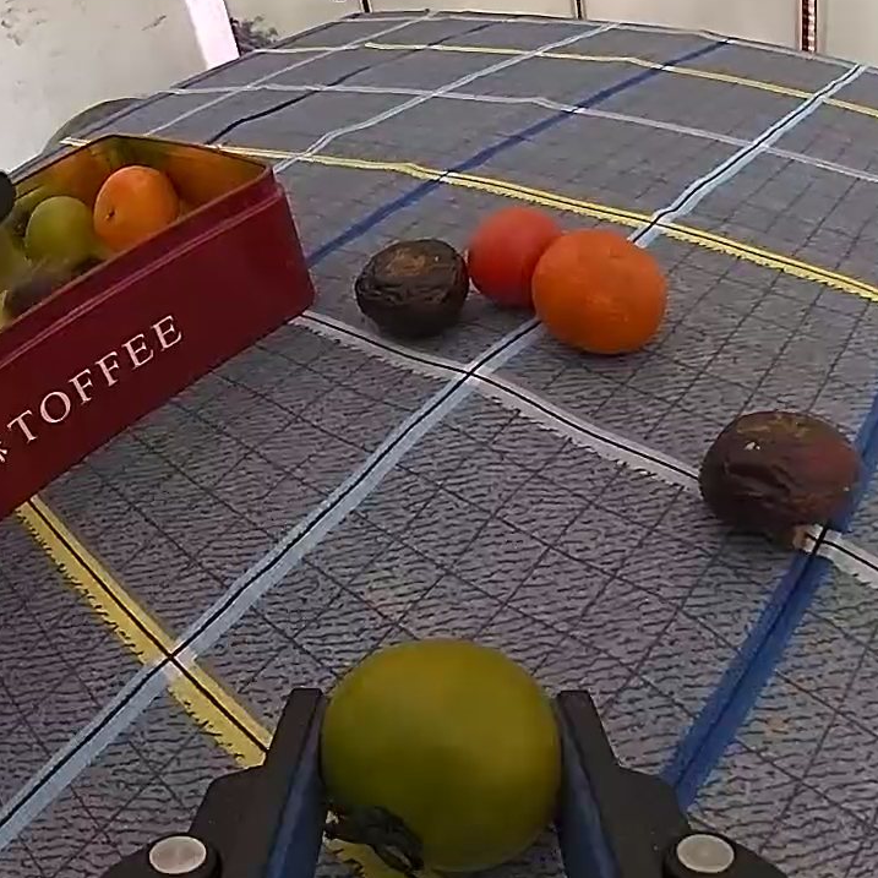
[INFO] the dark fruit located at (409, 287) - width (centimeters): 3.5
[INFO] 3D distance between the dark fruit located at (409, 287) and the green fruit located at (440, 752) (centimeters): 15.4
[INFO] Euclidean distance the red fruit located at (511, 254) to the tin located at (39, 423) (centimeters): 14.8
